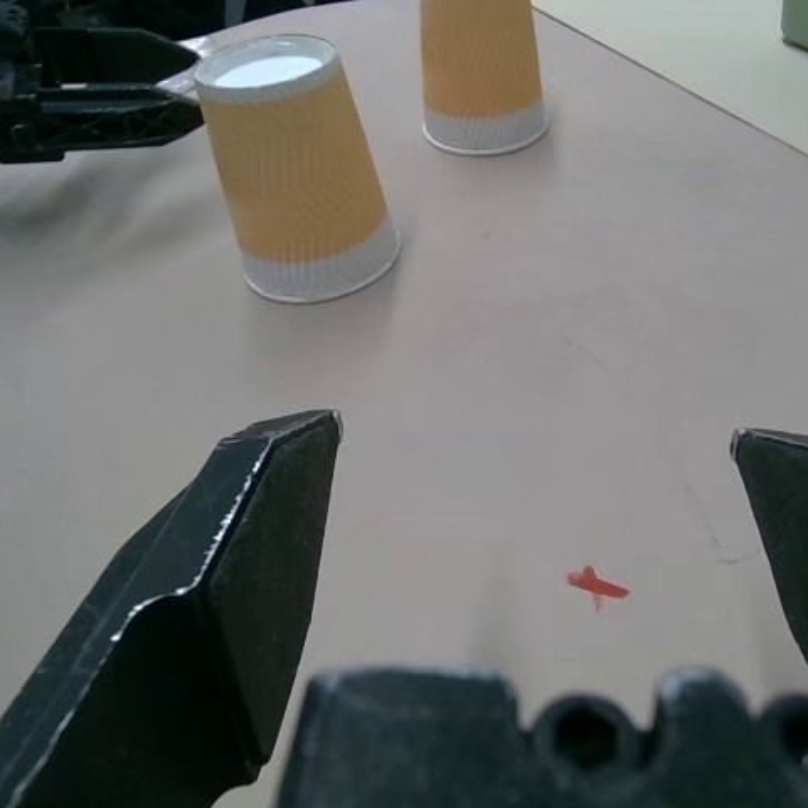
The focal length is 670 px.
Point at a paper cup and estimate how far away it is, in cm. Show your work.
Position in the image: (315, 231)
Edge pixels: (265, 39), (332, 296)
Size in the image = √((332 − 265)² + (296 − 39)²) = 266 px
Actual size ≈ 10.0 cm
Distance from the camera = focal length × actual size ÷ size in the image = 670 × 10.0 ÷ 266 = 25.2 cm
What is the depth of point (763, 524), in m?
0.095
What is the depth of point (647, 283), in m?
0.274
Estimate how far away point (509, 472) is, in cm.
21.0
